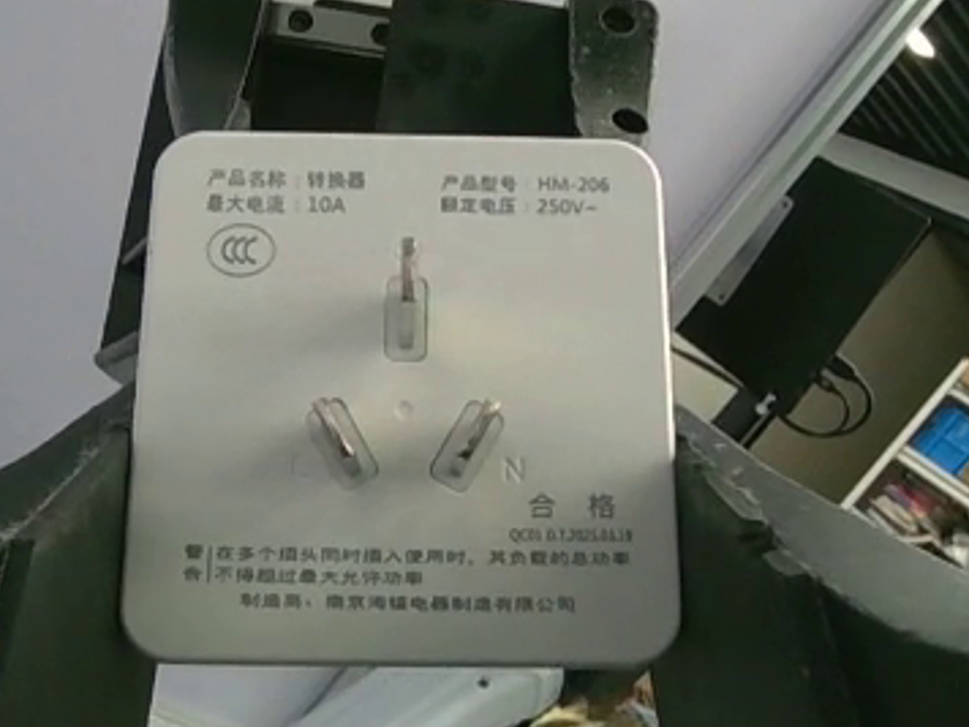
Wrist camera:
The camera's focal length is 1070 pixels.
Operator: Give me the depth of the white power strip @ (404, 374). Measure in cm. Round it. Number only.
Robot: 12
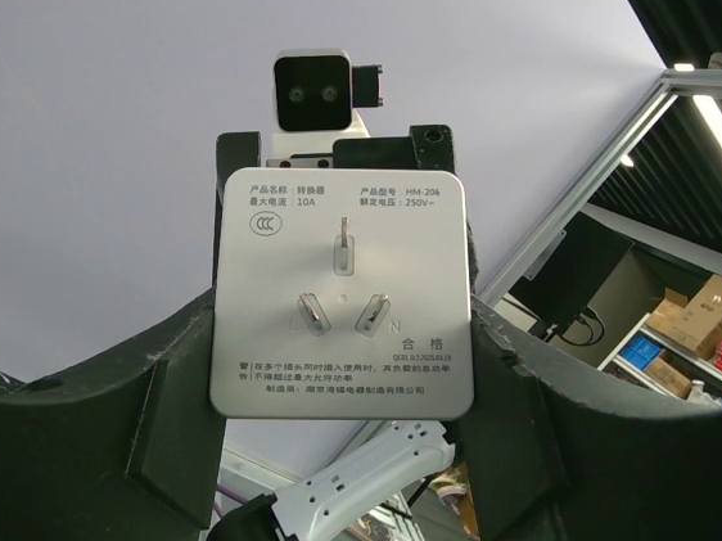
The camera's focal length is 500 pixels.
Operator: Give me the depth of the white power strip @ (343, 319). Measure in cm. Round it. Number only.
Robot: 12
